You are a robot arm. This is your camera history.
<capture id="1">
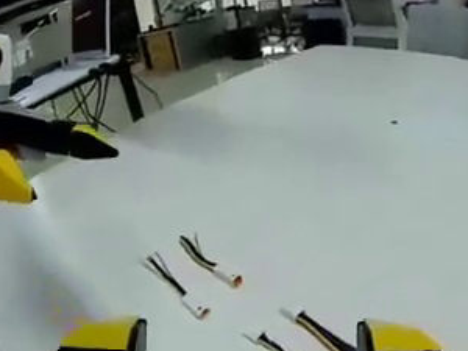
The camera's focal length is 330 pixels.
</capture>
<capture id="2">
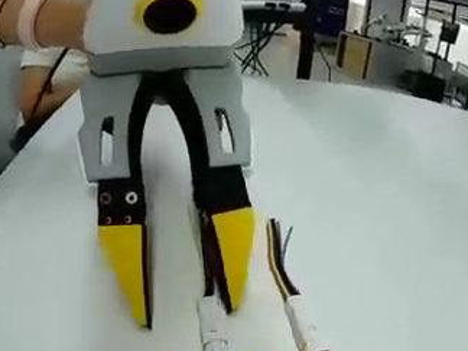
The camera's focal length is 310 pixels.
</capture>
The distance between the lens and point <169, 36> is 0.12 m.
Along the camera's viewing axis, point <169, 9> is 0.11 m out.
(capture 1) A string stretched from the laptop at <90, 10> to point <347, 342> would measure 0.79 m.
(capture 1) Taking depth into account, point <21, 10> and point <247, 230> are 6.40 m apart.
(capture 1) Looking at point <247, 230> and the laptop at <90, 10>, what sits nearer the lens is point <247, 230>.
